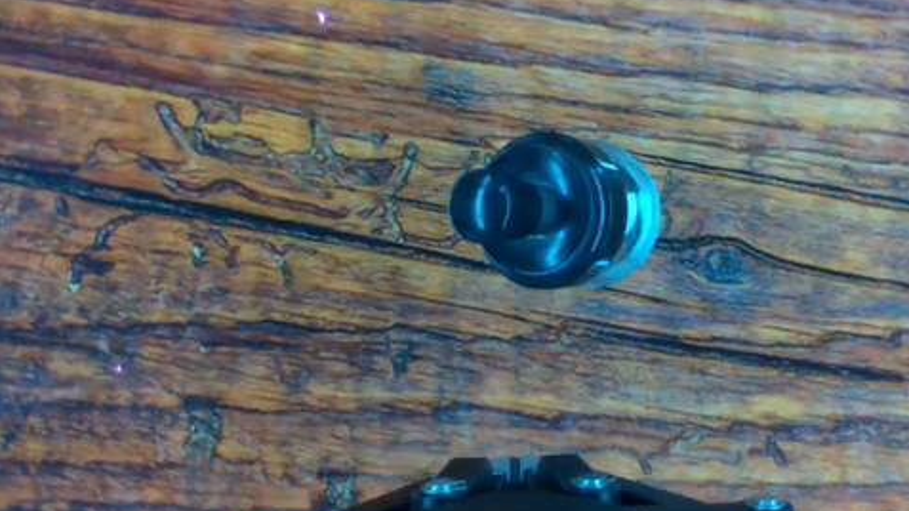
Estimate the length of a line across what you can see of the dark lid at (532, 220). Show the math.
True size ≈ 6.2 cm
Opposite edges: (490, 260), (599, 159)
Size in pixels = √((599 − 490)² + (260 − 159)²) = 149 px
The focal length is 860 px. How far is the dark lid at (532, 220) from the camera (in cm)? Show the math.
Depth = focal length × true size ÷ size in pixels = 860 × 6.2 ÷ 149 = 35.8 cm
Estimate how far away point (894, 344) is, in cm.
47.3
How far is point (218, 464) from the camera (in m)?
0.453
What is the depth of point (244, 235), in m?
0.455
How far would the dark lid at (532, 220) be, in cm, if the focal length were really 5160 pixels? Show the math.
Depth = focal length × true size ÷ size in pixels = 5160 × 6.2 ÷ 149 = 214.7 cm
